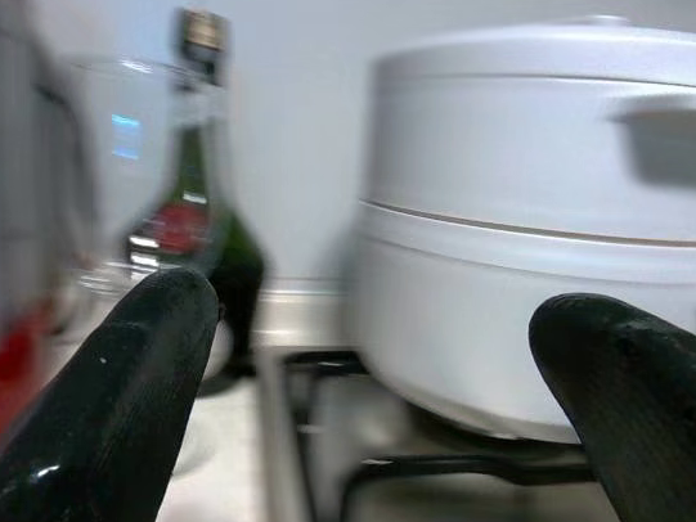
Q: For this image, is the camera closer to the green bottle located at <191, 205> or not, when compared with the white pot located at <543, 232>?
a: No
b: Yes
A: a
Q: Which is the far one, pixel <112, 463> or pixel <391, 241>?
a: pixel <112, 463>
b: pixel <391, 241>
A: b
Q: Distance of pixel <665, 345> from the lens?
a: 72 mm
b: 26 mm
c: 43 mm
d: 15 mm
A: a
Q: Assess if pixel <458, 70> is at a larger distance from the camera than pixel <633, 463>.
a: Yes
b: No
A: a
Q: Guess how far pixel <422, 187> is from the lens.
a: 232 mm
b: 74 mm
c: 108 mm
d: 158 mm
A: a
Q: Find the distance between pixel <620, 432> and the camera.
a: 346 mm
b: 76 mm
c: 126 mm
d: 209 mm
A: b
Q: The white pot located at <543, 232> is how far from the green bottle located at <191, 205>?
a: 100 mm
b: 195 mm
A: b
